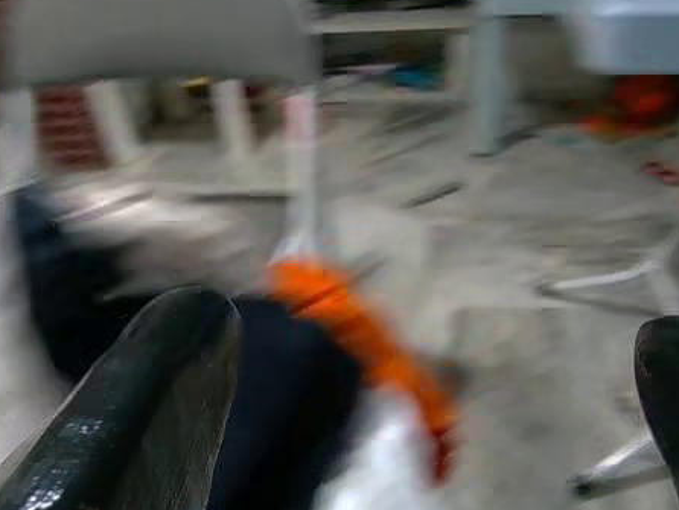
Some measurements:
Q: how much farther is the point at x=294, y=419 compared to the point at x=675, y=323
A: The gap is 174 mm.
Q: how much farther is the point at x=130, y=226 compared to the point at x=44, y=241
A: The gap is 39 mm.
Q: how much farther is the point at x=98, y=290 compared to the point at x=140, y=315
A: The gap is 179 mm.
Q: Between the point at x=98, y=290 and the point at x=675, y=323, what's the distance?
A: The distance is about 237 mm.
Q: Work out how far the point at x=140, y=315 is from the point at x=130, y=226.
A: About 217 mm, straight-line.
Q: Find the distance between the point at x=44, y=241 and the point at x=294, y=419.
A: About 123 mm apart.
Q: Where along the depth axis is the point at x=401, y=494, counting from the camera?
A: That's 266 mm.
